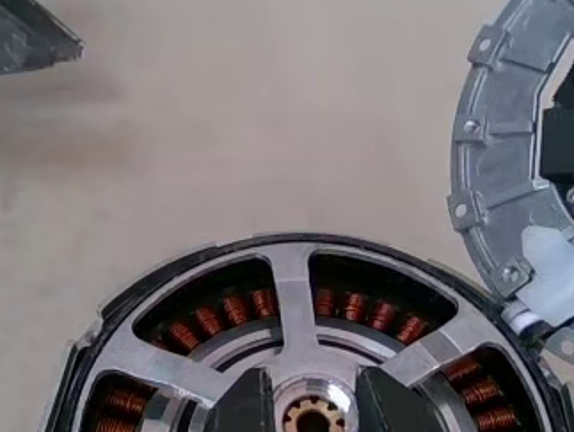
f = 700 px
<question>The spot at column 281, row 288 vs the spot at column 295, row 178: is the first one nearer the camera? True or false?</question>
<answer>True</answer>
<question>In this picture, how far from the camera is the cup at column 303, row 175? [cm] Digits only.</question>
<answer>No cup in view</answer>
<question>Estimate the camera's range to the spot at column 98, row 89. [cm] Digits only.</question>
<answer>22.5</answer>
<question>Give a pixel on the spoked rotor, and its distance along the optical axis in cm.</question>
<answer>column 290, row 352, 10.6 cm</answer>
